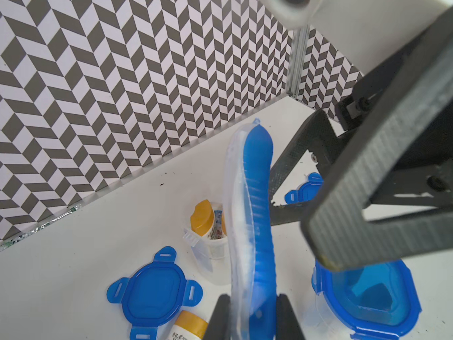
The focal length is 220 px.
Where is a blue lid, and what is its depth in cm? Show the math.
Location: (370, 295)
Edge pixels: (328, 304), (419, 302)
Apparent size = sqrt((419 - 328)**2 + (304 - 302)**2) = 91 px
True size ~ 7.7 cm
Depth = focal length * true size / apparent size = 220 * 7.7 / 91 = 18.6 cm
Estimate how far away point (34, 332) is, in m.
0.29
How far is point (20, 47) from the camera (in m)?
0.29
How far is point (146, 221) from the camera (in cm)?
40.0
